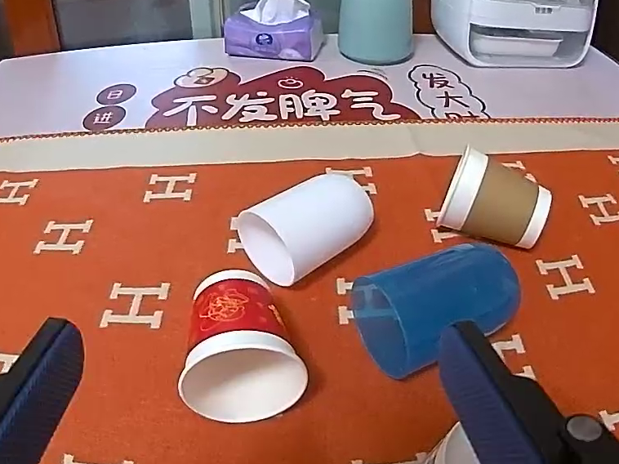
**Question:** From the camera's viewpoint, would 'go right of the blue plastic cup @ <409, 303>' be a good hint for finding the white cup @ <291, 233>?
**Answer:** no

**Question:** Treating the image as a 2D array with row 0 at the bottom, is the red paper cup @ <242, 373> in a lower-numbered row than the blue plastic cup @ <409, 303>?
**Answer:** yes

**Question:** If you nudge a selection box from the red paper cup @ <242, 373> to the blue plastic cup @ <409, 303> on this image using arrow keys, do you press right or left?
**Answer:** right

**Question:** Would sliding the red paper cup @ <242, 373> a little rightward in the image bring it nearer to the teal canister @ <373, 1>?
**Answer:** yes

